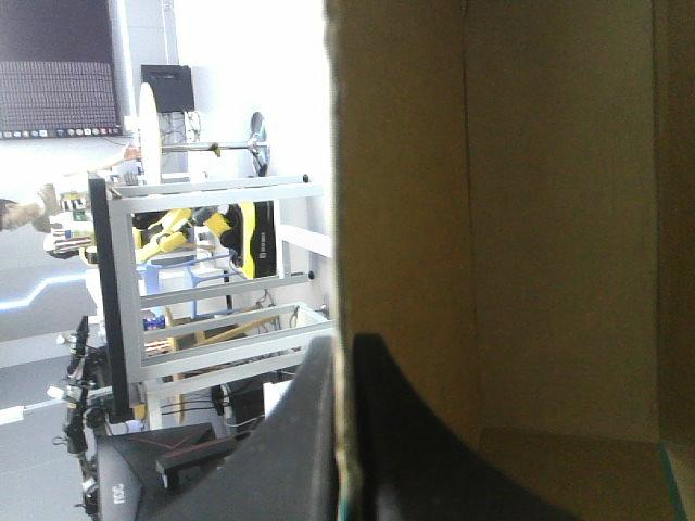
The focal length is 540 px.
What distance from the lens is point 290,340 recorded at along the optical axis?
225.9 centimetres

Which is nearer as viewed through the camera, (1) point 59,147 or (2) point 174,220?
(2) point 174,220

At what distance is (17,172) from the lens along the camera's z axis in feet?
18.927

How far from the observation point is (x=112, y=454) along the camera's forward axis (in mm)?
1811

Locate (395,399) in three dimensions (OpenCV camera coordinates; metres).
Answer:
(0.009, 0.027, 0.088)

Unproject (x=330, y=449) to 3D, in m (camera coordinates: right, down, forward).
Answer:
(-0.002, 0.032, 0.079)

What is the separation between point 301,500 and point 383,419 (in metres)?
0.024

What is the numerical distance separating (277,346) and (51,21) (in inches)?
210.29

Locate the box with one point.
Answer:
[543,216]

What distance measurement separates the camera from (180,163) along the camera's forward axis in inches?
210.41

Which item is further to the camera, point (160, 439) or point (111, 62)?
point (111, 62)

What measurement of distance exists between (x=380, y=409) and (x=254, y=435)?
2.0 cm

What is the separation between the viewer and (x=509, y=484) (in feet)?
0.214

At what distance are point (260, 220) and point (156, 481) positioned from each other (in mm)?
2070

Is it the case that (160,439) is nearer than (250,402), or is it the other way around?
(160,439)

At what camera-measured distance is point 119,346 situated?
1.958 metres

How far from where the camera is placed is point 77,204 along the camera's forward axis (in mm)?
3000

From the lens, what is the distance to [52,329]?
5814mm
